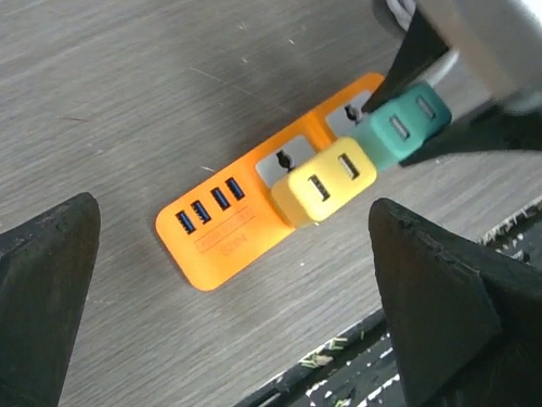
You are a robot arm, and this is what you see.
### After a horizontal flip of the picture, would the yellow plug near (x=331, y=178) sit further to the right or left than the orange socket strip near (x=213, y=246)?
left

### When swapping the yellow plug near (x=331, y=178) and the orange socket strip, which object travels toward the left of the frame: the orange socket strip or the yellow plug near (x=331, y=178)?
the yellow plug

### Dragging the teal plug near (x=411, y=118) to the left in the image: toward the centre or away from the centre?
toward the centre

### Which is nearer to bumping into the bottom border of the picture: the yellow plug near (x=331, y=178) or the orange socket strip?
the orange socket strip

